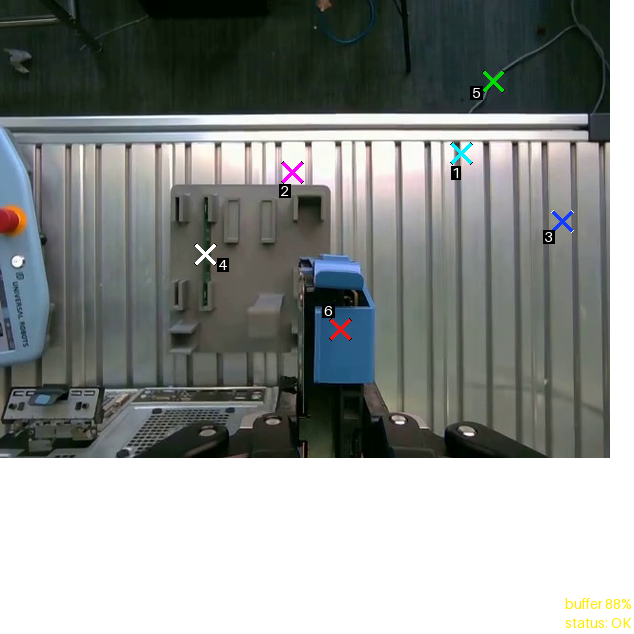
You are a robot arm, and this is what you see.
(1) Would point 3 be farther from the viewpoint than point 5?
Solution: No
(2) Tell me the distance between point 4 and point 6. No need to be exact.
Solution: Approx. 38 centimeters
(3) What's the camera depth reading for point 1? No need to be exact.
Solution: Approx. 50 centimeters
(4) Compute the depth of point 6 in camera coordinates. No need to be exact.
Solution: Approx. 12 centimeters
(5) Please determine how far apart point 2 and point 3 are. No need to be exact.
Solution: Approx. 37 centimeters
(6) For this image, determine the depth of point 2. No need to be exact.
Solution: Approx. 50 centimeters
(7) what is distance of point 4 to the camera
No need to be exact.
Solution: Approx. 48 centimeters
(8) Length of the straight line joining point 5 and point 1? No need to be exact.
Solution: Approx. 104 centimeters
